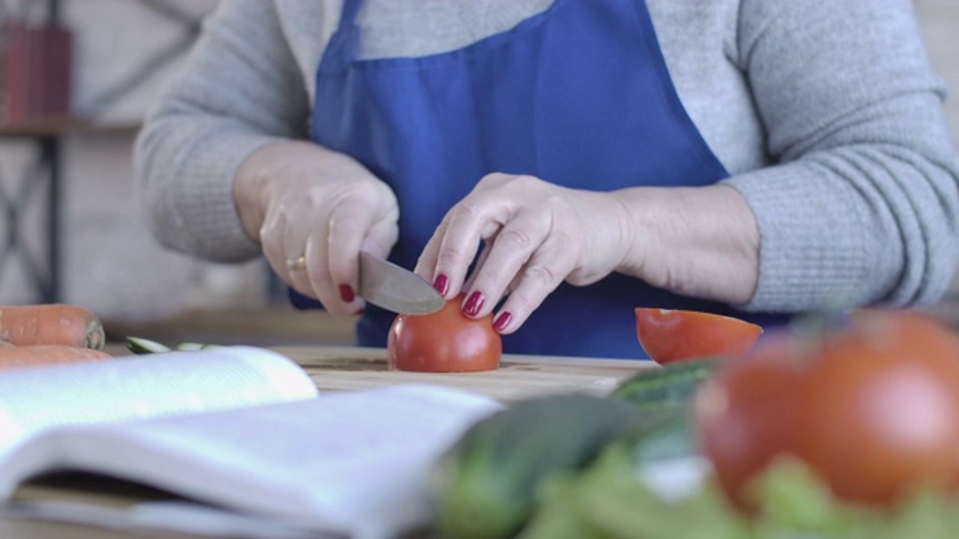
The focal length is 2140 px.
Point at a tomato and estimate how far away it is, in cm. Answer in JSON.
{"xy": [693, 334], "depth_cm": 126.8}
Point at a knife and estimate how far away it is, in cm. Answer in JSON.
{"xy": [396, 288], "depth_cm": 138.3}
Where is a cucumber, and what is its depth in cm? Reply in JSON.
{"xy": [666, 384], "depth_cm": 94.1}
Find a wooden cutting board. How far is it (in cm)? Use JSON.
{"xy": [487, 382], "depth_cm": 125.8}
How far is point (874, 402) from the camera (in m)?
0.76
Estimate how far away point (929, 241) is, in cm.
147.2
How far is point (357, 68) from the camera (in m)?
1.60
